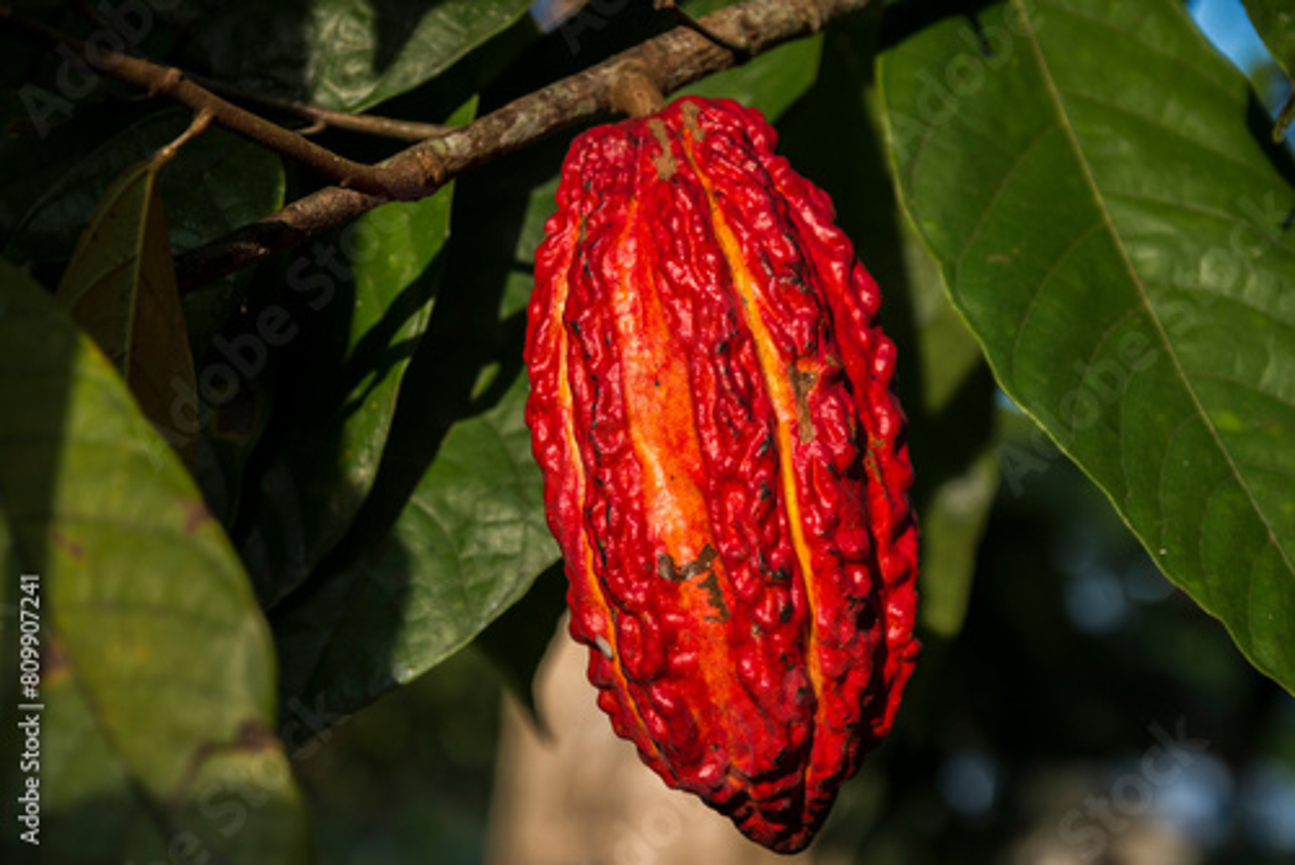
The real-world width of the ripe cocoa pod at (723, 462) is close to 3.3 inches.
The distance between the camera and the ripe cocoa pod at (723, 462) comes out to 18.5 inches.
Measured end to end, the ripe cocoa pod at (723, 462) is approximately 6.9 inches.
